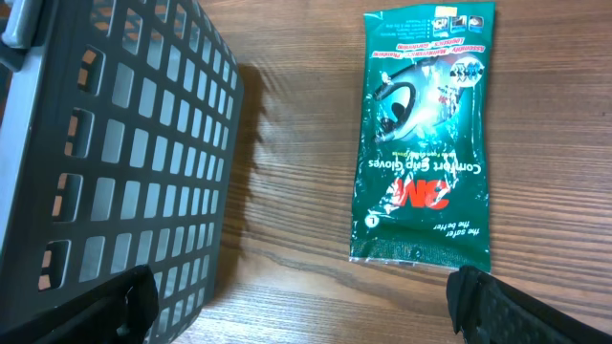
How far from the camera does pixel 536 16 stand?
1.110ft

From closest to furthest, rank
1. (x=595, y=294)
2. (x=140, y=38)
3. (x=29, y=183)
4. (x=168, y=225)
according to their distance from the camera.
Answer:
(x=29, y=183) → (x=140, y=38) → (x=168, y=225) → (x=595, y=294)

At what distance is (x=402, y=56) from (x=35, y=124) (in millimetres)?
335

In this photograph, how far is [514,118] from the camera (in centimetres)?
33.1

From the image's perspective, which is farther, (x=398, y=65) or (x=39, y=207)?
(x=398, y=65)

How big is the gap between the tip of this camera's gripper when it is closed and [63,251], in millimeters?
148

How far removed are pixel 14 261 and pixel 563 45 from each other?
482 mm

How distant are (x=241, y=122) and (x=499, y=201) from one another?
1.048 feet

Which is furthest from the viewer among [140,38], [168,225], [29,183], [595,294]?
[595,294]

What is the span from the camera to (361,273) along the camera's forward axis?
352 millimetres

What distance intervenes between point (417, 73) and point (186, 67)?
9.53 inches

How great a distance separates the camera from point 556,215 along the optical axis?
1.020 ft

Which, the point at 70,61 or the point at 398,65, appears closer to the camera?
the point at 70,61

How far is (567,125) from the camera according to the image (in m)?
0.318

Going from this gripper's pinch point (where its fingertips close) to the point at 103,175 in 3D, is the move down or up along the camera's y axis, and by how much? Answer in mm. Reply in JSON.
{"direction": "up", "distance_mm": 32}

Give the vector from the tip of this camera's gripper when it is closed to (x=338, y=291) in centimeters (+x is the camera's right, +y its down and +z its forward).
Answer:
(3.7, 10.4, 26.2)

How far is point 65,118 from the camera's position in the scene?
0.156 metres

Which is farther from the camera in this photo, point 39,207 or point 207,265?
point 207,265

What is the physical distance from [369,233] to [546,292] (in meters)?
0.181

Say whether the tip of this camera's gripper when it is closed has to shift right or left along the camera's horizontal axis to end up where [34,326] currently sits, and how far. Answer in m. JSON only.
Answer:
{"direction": "left", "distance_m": 0.051}

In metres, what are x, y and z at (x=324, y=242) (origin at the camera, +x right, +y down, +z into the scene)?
(0.021, 0.082, 0.367)

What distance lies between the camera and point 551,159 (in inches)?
12.51

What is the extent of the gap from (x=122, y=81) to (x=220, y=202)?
20.1cm

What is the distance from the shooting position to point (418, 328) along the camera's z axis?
33.1cm

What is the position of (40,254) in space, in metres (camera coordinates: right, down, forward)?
(-0.131, 0.040, 0.151)

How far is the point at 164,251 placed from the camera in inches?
10.26

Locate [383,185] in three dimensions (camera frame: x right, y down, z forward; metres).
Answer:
(0.086, 0.014, 0.344)
